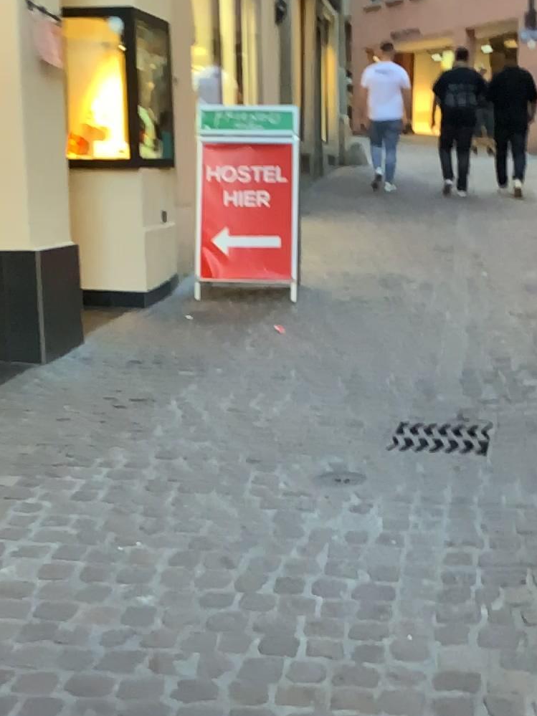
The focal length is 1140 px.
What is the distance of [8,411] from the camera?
14.8 feet

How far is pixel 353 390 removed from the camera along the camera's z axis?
15.8 ft

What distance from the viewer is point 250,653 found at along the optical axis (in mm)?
2623

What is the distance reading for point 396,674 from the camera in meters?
2.51

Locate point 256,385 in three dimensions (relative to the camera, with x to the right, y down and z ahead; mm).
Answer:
(-51, 117, 4927)

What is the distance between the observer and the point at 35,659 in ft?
8.53

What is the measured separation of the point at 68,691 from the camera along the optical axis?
2.46 metres

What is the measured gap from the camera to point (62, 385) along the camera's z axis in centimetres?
495

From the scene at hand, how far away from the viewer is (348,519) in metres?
3.40

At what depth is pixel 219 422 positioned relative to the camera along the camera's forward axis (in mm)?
4382
